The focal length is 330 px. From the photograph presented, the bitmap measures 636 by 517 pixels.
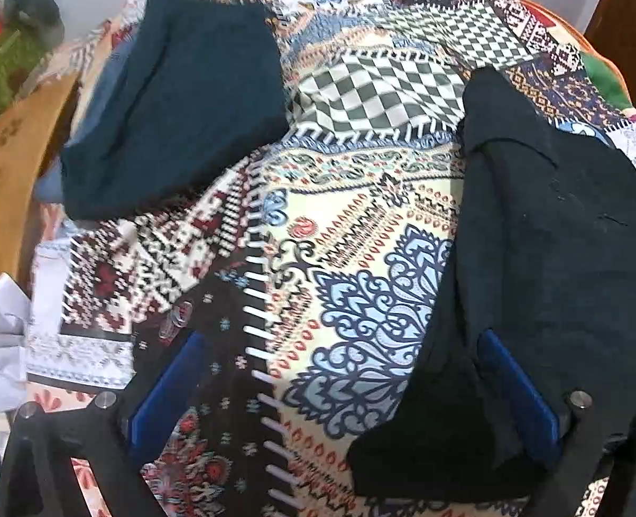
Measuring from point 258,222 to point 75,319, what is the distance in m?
0.197

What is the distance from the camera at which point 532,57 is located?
0.307 metres

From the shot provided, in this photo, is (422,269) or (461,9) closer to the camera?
(422,269)

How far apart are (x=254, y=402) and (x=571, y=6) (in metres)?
2.540

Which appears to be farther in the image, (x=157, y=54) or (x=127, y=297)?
(x=157, y=54)

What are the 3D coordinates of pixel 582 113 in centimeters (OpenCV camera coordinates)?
(31.7, -17.0, 26.3)

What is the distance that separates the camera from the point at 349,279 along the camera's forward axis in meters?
0.143

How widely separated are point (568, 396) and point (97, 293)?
303 mm

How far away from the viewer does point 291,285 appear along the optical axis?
14.2 centimetres

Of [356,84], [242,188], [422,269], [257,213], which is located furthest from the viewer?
[356,84]

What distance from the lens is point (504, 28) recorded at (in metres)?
0.355

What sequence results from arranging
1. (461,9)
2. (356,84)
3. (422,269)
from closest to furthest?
1. (422,269)
2. (356,84)
3. (461,9)

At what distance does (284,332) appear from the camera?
13.0cm

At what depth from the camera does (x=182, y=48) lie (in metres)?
0.309

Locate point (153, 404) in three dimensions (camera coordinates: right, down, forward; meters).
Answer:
(-0.043, 0.038, 0.070)

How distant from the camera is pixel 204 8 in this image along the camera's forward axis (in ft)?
1.061

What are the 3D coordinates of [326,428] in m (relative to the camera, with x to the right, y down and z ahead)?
(0.002, 0.063, 0.108)

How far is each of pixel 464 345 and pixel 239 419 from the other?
0.315 feet

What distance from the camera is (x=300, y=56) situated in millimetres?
300

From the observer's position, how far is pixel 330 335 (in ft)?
0.413

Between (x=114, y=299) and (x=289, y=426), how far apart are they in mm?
202

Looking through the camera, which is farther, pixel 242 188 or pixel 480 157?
pixel 242 188

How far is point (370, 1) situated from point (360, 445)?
0.605 meters
